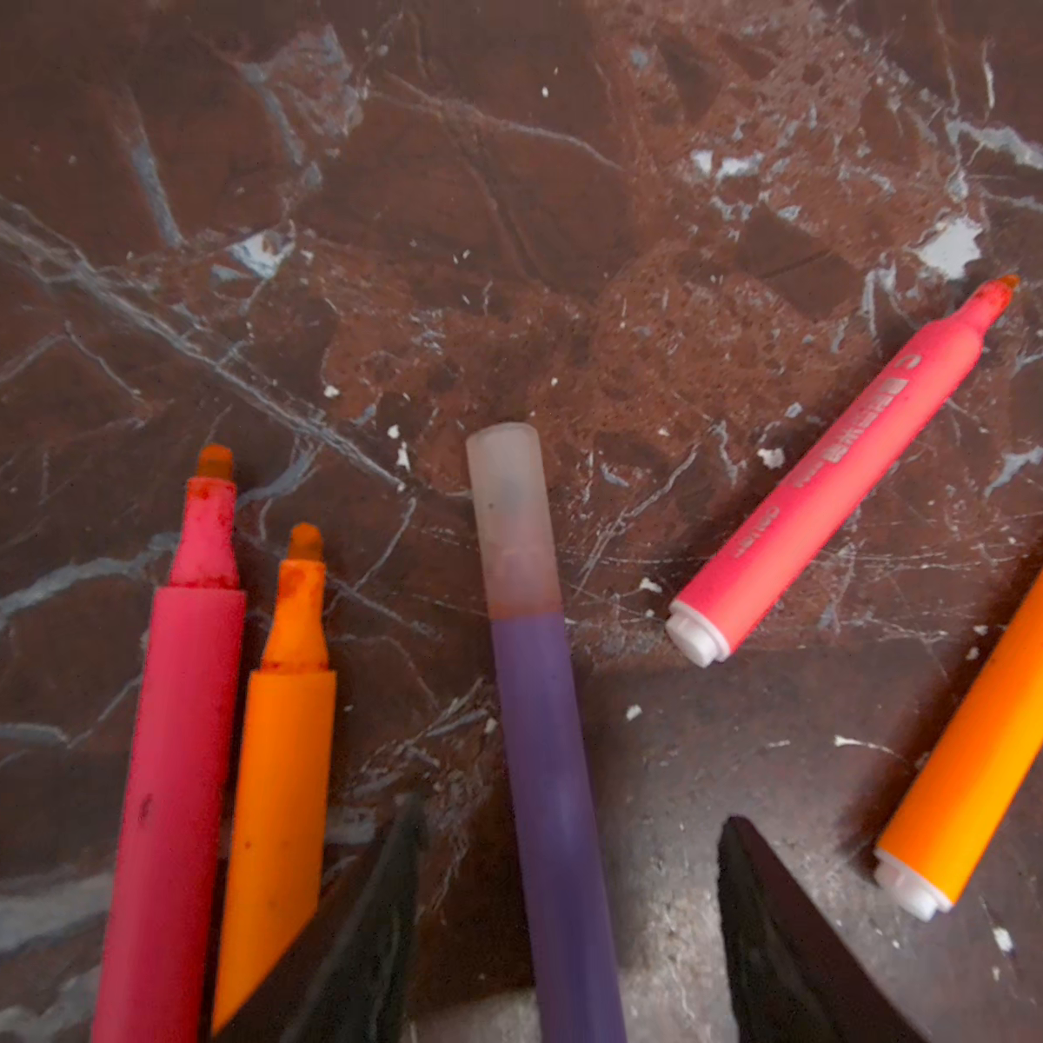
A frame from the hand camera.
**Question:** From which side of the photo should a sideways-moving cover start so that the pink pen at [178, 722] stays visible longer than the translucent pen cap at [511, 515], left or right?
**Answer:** right

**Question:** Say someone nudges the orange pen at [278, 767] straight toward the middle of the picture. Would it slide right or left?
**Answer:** right

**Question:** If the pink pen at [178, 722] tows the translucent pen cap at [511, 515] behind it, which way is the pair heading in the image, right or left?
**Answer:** left

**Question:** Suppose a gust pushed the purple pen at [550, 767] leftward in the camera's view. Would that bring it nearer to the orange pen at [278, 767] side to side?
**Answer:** yes

